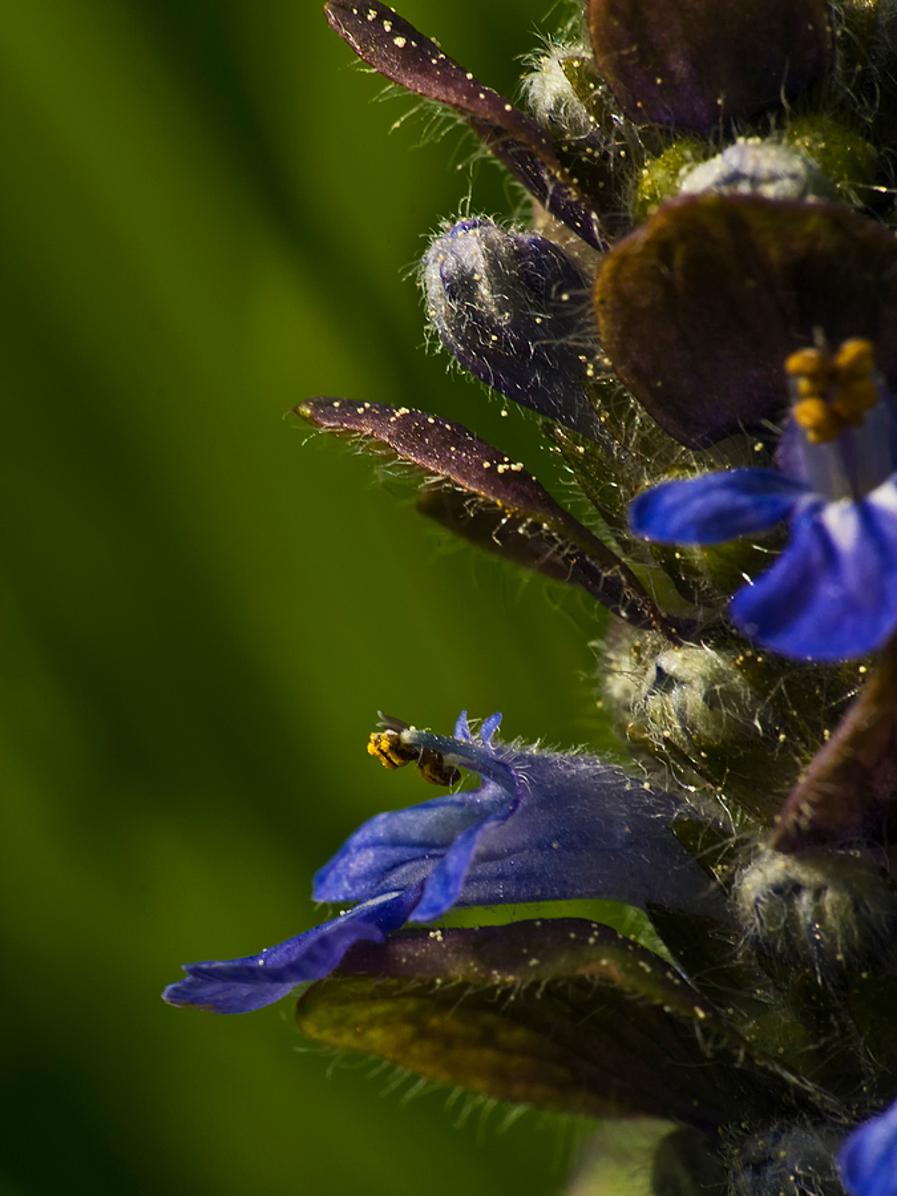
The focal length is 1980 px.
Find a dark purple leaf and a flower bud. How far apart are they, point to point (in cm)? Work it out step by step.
Dark purple leaf: at (548, 1022), depth ≈ 5.1 cm
Flower bud: at (513, 315), depth ≈ 5.6 cm
Offset across the image ≈ 1.9 cm
Depth offset = 5.6 - 5.1 = 0.5 cm
Straight-line distance = √(offset across the image² + depth offset²) = √(1.9² + 0.5²) = 2.0 cm
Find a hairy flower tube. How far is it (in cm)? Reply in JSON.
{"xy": [476, 857], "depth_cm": 5.4}
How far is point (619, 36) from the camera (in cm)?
5.1
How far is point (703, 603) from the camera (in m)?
0.054
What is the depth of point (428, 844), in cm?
5.4
